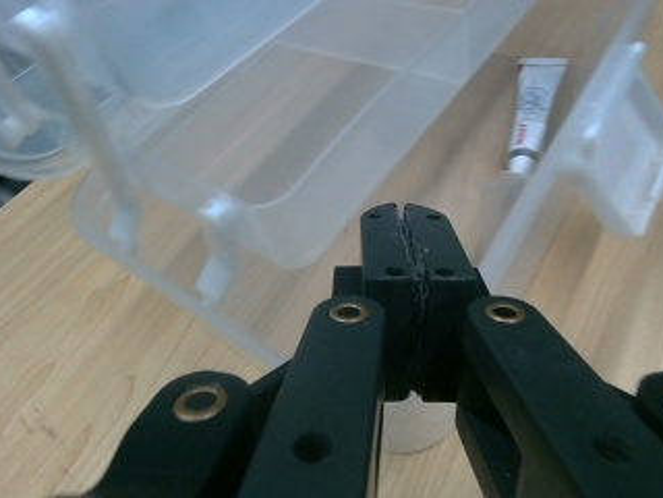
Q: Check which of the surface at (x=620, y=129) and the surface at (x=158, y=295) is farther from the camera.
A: The surface at (x=158, y=295)
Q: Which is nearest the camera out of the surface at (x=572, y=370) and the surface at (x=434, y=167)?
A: The surface at (x=572, y=370)
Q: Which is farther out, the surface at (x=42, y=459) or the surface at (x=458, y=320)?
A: The surface at (x=42, y=459)
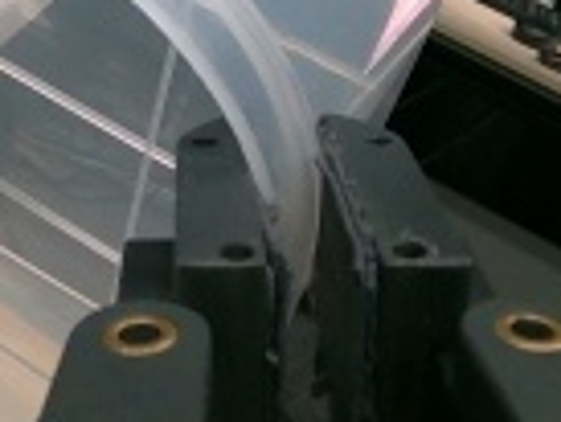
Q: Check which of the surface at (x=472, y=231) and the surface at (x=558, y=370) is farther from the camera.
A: The surface at (x=472, y=231)
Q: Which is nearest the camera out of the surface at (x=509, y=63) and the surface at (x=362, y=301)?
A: The surface at (x=362, y=301)
